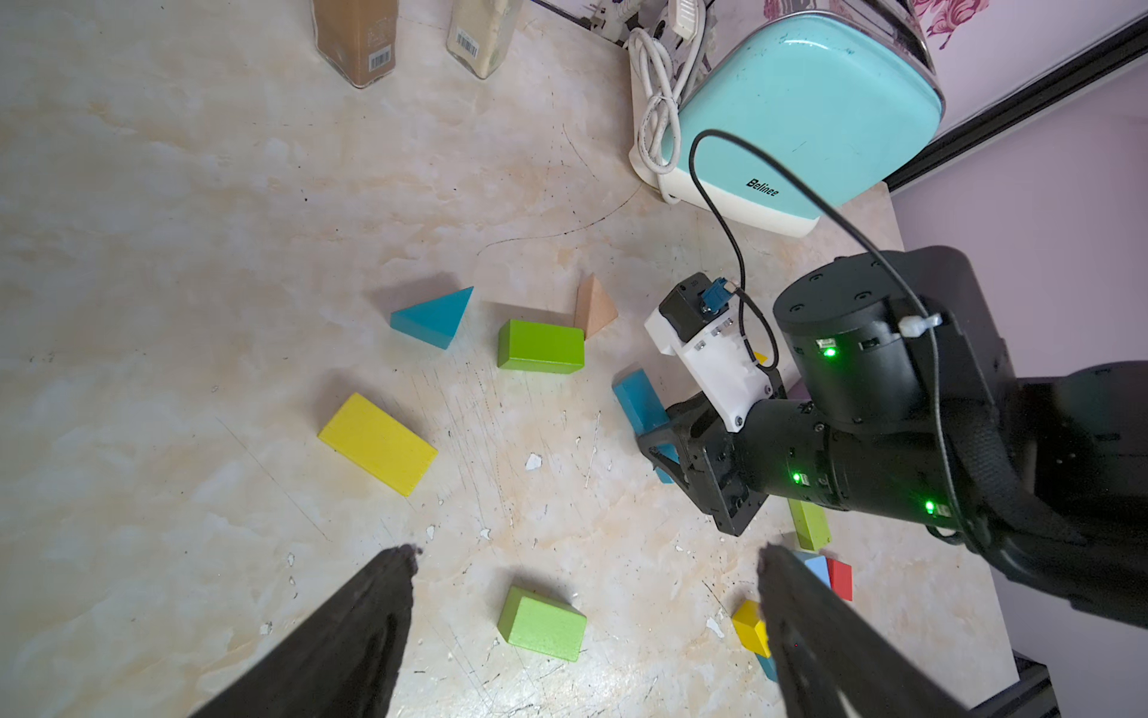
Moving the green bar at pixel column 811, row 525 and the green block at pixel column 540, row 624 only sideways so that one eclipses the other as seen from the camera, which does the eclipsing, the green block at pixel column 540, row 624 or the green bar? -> the green block
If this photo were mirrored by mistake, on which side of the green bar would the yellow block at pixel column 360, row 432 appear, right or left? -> right
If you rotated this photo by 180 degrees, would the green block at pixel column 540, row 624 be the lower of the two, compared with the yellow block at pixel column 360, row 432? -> no
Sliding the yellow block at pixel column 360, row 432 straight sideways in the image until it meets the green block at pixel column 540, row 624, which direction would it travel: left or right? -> right
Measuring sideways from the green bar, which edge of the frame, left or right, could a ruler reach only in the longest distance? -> left
